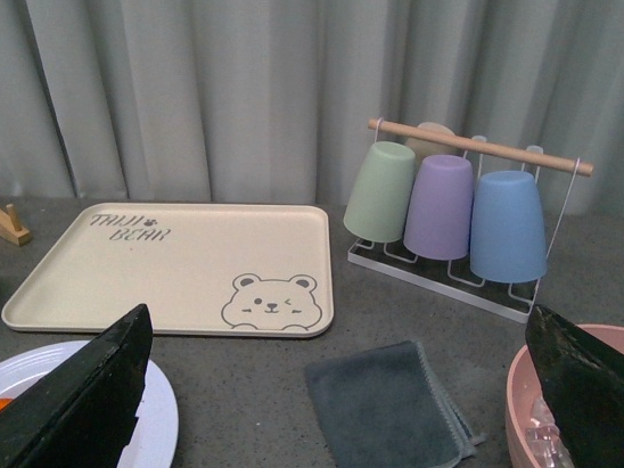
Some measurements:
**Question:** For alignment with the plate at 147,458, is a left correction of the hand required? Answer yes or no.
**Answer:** Yes

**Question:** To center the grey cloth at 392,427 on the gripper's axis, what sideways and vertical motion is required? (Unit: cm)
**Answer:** Go 8 centimetres to the right and 28 centimetres down.

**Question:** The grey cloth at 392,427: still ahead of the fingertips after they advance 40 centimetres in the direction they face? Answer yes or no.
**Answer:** No

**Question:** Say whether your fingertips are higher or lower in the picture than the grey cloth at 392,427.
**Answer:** The fingertips are higher in the picture.

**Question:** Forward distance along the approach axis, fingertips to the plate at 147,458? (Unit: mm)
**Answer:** 130 millimetres along the approach axis.

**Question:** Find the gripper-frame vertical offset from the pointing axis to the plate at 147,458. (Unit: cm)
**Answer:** In the gripper's own frame, the vertical correction needed to align with the plate at 147,458 is 27 centimetres down.

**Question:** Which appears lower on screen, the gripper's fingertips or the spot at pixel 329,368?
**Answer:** The spot at pixel 329,368 is lower in the image.

